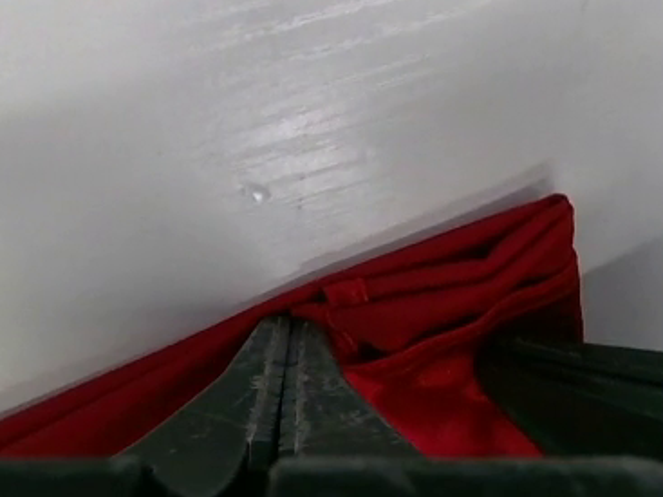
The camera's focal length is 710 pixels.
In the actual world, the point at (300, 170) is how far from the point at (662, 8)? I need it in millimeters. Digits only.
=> 86
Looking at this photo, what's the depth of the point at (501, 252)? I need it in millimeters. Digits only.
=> 159
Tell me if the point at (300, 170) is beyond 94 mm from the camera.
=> yes
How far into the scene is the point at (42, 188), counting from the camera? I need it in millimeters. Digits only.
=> 122
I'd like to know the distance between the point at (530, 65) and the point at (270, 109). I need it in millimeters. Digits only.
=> 56
